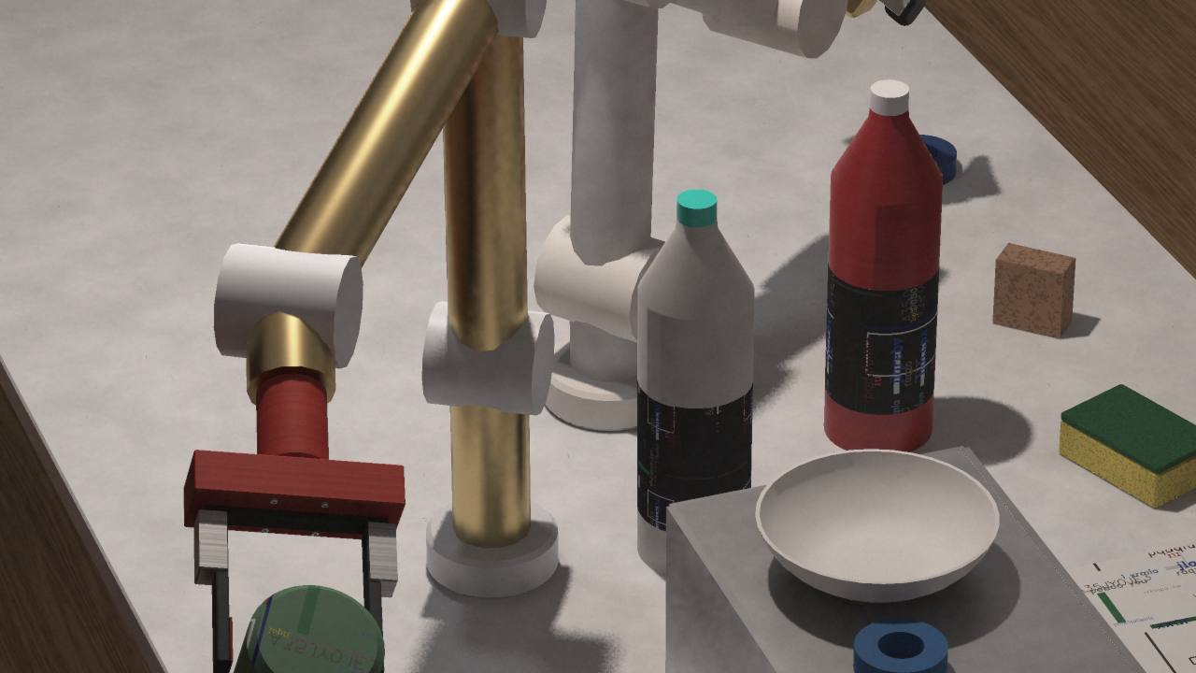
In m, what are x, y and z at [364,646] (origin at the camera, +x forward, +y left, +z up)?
(2.836, 0.148, -0.196)

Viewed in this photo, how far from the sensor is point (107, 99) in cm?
411.4

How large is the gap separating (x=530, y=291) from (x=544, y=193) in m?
0.17

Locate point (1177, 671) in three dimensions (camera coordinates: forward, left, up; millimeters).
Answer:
(3337, -432, -250)

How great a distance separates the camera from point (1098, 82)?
5471 millimetres

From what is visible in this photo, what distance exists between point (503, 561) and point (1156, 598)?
500mm

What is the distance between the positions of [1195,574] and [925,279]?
0.31m

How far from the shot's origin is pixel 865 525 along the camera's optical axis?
321.3 centimetres

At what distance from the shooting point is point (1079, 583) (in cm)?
343.7

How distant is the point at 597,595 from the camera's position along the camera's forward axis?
3425mm

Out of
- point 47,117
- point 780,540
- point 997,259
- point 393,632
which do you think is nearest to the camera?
point 780,540

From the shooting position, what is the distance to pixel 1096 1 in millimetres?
5658

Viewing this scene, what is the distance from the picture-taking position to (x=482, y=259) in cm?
328.5

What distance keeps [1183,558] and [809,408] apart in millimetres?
356

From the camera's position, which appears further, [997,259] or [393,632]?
[997,259]

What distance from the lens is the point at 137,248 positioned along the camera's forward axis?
3881 mm

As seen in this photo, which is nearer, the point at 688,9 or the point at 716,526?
the point at 716,526
